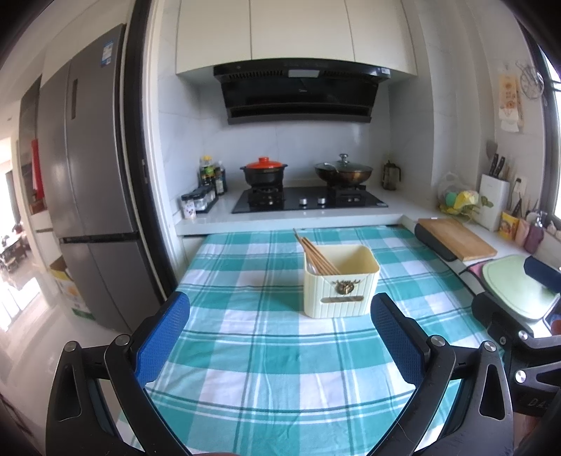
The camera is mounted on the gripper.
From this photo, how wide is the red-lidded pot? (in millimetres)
approximately 205 mm

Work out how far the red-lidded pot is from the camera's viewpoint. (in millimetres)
approximately 1053 mm

